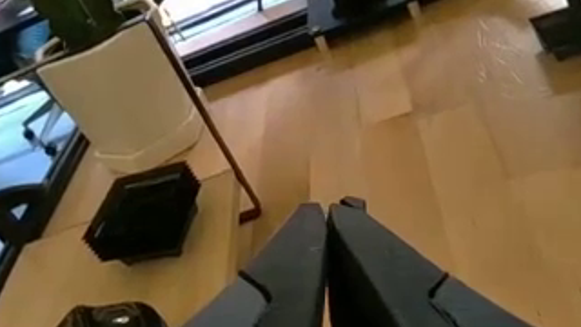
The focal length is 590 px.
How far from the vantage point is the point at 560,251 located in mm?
339

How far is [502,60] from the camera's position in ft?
1.644

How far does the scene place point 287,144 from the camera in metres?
0.541

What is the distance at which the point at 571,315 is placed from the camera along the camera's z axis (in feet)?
1.007

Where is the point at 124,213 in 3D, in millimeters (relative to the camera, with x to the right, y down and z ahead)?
(-111, 33, 390)

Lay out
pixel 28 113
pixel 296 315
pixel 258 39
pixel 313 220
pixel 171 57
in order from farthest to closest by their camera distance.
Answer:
pixel 28 113 → pixel 258 39 → pixel 171 57 → pixel 313 220 → pixel 296 315

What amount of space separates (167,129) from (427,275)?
1.718 ft

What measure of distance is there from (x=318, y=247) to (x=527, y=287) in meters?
0.281

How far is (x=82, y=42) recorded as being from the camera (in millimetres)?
551

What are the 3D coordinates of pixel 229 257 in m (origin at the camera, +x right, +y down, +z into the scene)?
(-0.039, 0.059, 0.380)

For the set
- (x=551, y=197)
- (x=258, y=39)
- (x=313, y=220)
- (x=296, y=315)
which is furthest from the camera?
(x=258, y=39)

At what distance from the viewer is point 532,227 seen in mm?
358

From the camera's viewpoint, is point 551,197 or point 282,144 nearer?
point 551,197

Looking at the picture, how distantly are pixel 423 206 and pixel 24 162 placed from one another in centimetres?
278.8

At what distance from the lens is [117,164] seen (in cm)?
60.6

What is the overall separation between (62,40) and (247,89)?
20.4 centimetres

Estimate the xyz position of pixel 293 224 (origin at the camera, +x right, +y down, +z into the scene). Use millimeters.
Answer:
(0, 9, 94)

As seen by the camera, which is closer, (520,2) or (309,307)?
(309,307)

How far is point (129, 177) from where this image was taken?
40.9 cm

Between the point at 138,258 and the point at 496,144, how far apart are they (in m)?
0.265

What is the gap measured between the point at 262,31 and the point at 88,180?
27.1 centimetres

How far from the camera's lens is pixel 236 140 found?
1.907ft

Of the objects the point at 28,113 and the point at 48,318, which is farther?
the point at 28,113
